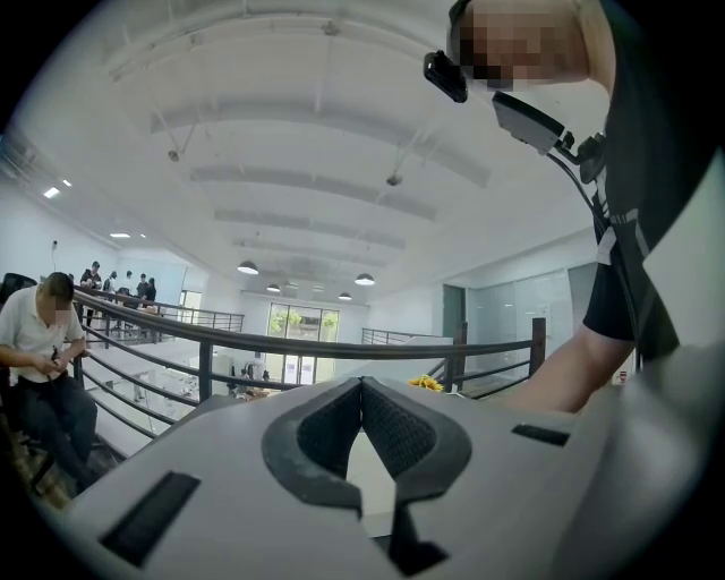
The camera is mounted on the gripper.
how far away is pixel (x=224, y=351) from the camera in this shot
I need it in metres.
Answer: 6.590 metres
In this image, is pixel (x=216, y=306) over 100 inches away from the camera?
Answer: yes
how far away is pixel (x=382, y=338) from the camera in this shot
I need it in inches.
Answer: 266.8 inches
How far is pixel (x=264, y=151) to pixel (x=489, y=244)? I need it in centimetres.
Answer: 441.4 centimetres
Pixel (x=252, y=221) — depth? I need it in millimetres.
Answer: 4259 millimetres
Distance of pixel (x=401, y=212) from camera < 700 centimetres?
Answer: yes
